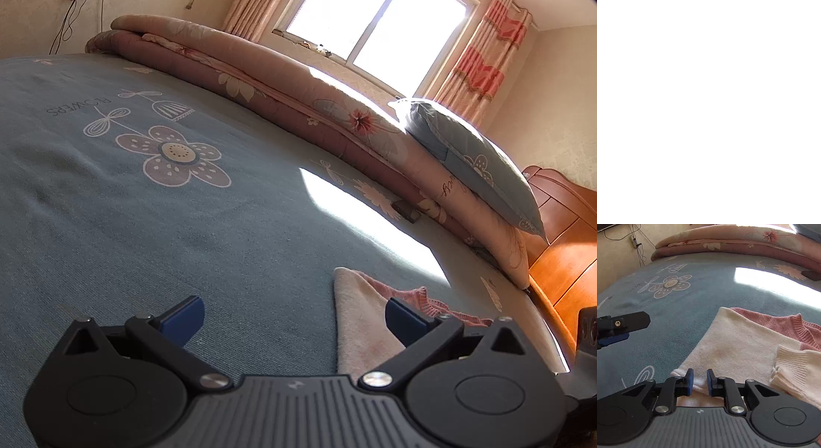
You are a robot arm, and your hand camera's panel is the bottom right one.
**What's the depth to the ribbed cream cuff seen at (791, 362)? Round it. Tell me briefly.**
Estimated at 0.15m.

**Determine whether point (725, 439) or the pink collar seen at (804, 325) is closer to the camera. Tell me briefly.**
Point (725, 439) is the nearer one.

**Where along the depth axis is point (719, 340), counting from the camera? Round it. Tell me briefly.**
Depth: 0.20m.

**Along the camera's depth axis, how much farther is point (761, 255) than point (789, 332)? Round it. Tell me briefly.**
Looks like 0.37m.

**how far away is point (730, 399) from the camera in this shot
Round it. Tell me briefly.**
Roughly 0.07m from the viewpoint.

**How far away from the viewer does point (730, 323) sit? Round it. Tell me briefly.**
That's 0.22m.

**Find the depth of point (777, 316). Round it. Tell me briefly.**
It's roughly 0.24m from the lens.

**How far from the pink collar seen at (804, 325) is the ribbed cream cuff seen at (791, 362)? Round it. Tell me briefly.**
Close to 0.11m.

